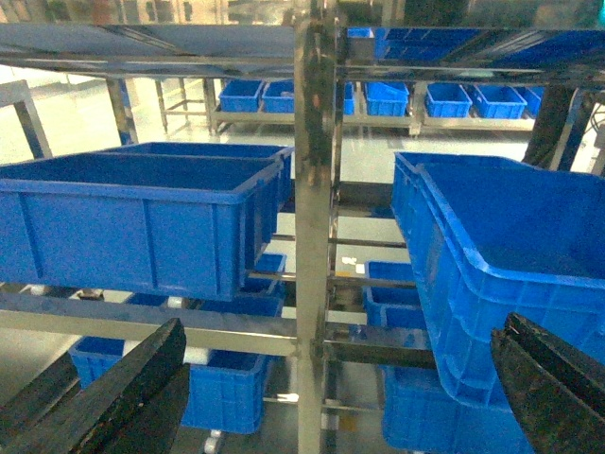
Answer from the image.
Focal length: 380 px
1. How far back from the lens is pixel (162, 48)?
510 mm
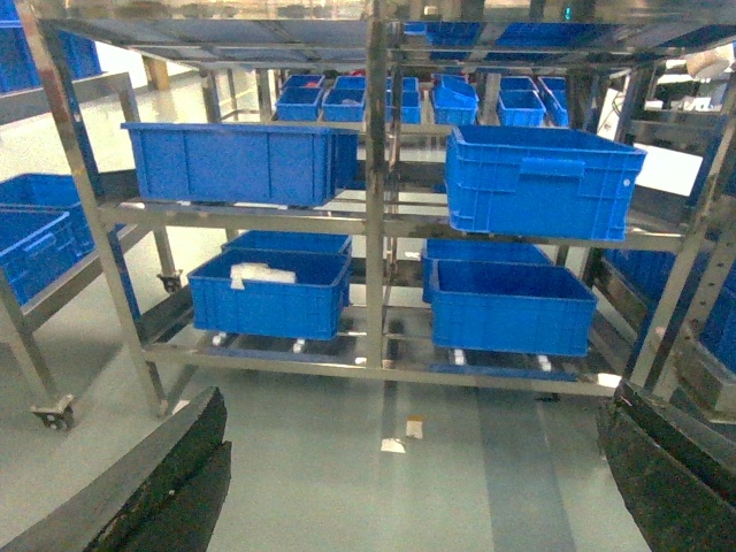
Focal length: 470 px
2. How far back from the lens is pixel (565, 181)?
794 mm
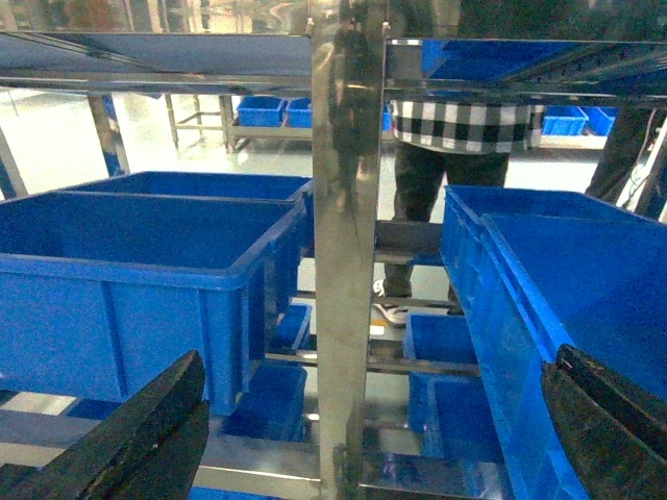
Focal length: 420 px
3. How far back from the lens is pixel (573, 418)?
91 mm
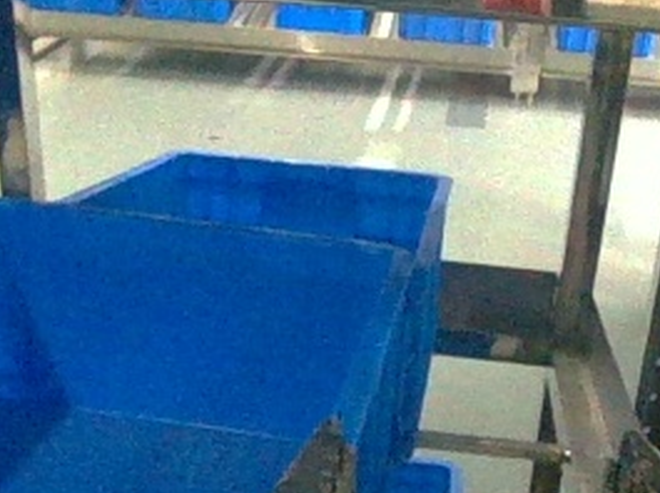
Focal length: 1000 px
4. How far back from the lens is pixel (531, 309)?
1097 mm
